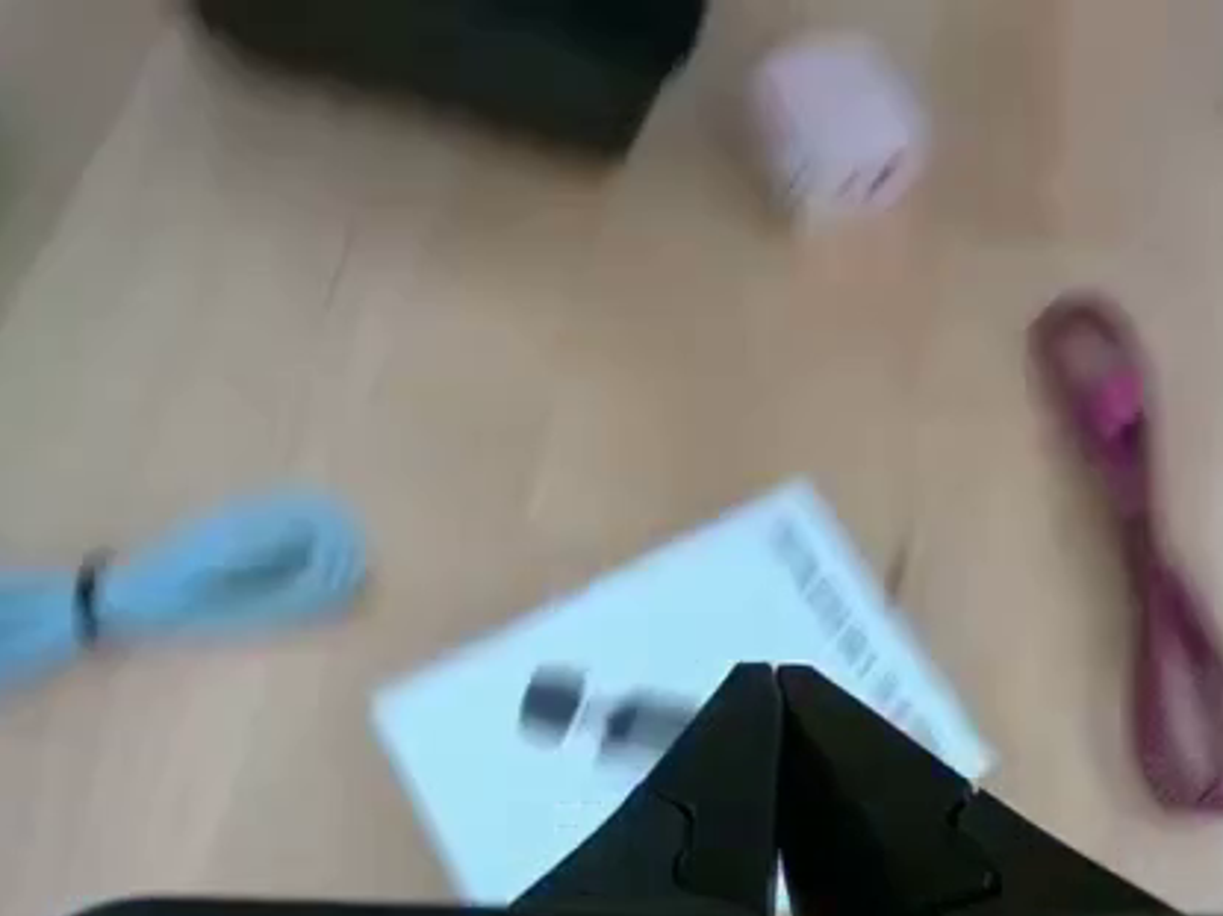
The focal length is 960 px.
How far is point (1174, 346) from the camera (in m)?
0.294
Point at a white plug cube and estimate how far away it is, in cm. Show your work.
Location: (841, 128)
Edge pixels: (762, 150), (916, 99)
Size in the image = √((916 − 762)² + (150 − 99)²) = 162 px
Actual size ≈ 4.7 cm
Distance from the camera = focal length × actual size ÷ size in the image = 960 × 4.7 ÷ 162 = 27.9 cm
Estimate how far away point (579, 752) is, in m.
0.203
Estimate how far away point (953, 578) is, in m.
0.250
